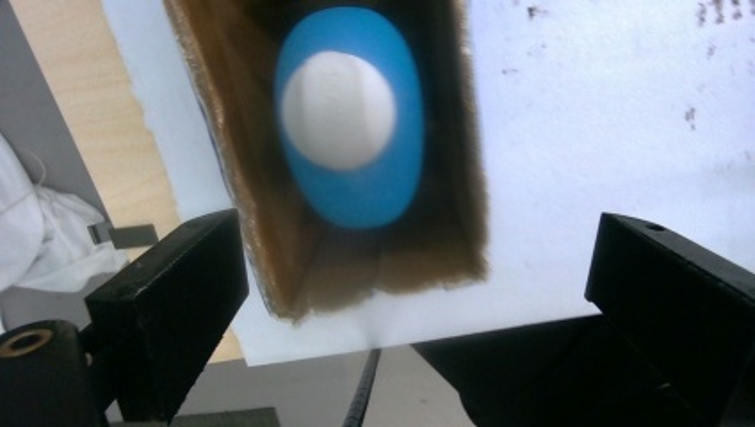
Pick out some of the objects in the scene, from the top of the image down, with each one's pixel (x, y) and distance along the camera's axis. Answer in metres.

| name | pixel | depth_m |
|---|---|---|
| white paper sheet | [643, 109] | 0.290 |
| white cloth | [47, 244] | 1.029 |

